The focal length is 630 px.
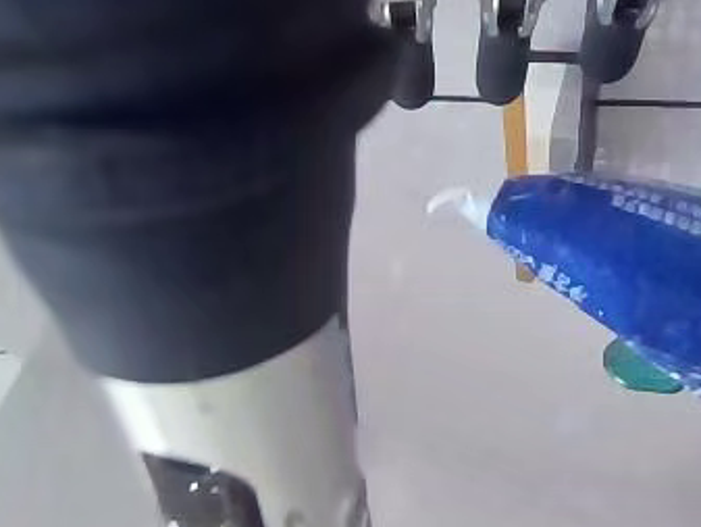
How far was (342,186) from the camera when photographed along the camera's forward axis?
0.070 metres

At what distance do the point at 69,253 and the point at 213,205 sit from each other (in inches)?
0.56

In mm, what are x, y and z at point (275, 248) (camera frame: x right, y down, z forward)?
(-8, -2, 65)

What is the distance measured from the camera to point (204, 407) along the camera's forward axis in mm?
73

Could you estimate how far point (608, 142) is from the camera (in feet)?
1.571

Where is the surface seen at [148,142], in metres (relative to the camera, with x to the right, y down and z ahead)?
(-0.017, -0.010, 0.054)

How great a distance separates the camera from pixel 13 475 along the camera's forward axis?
1020 millimetres

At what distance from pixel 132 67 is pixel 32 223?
0.019 m

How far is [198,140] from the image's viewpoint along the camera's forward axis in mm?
55

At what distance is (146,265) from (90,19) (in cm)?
2.3

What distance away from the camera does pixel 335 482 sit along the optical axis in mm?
95

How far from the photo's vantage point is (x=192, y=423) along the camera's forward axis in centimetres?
7.4

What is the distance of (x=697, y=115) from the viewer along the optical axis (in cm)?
43.1

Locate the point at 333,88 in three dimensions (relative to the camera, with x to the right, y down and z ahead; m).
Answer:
(-0.002, -0.017, 0.061)

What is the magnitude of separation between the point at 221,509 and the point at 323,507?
15mm

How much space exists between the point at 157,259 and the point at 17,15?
23 mm

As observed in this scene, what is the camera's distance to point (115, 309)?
6.4cm
